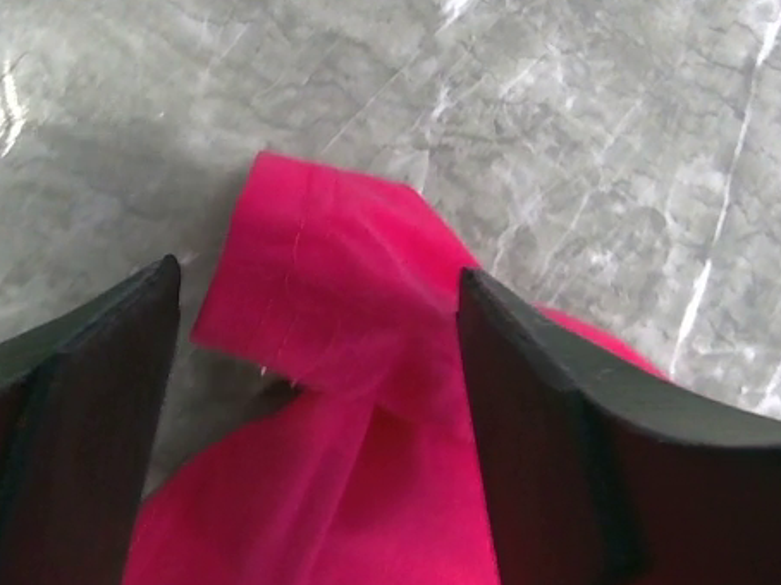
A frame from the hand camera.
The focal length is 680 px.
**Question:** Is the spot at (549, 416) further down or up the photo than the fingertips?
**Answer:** down

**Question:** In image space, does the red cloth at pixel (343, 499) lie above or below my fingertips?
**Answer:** below

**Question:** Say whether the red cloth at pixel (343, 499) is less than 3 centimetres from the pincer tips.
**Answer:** no

